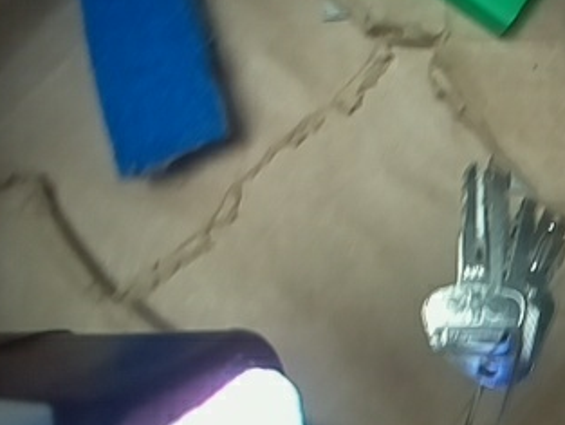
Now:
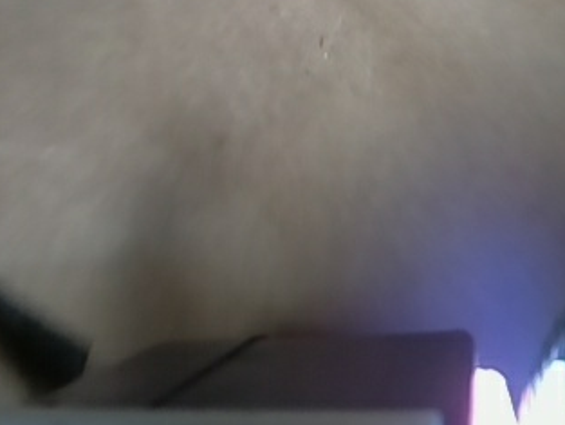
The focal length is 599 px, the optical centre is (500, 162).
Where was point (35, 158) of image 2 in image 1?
[235, 306]
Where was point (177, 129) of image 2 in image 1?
[293, 288]
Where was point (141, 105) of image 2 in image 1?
[278, 280]
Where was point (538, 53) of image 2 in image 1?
[444, 240]
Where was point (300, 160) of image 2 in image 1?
[344, 297]
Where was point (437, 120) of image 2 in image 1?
[402, 274]
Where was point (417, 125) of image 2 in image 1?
[393, 277]
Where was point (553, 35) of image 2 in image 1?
[450, 232]
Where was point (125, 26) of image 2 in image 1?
[270, 248]
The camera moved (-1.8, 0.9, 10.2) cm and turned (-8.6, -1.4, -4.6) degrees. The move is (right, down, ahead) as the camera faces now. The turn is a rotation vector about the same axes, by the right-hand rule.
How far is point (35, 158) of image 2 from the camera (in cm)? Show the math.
Match in image 1: (235, 306)
Lens distortion: too large to triangulate
Depth by eye ≈ 6.4 cm
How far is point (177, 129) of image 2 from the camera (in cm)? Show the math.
Match in image 1: (293, 288)
Lens distortion: too large to triangulate
Depth by eye ≈ 6.8 cm
